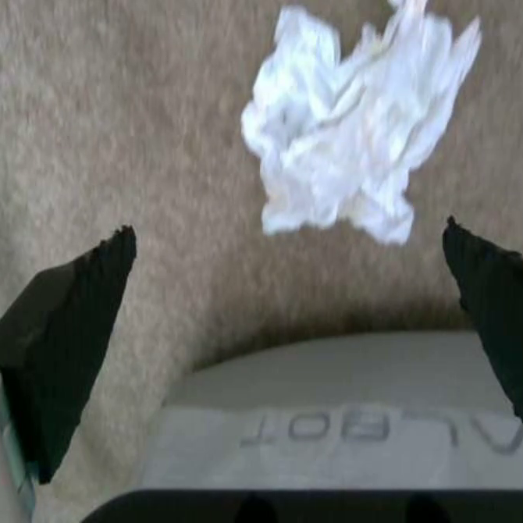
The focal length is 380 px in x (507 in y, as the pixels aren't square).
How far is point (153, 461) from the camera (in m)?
0.201
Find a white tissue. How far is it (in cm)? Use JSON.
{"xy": [336, 129], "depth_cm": 17.0}
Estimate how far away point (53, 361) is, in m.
0.080
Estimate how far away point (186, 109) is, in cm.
20.6
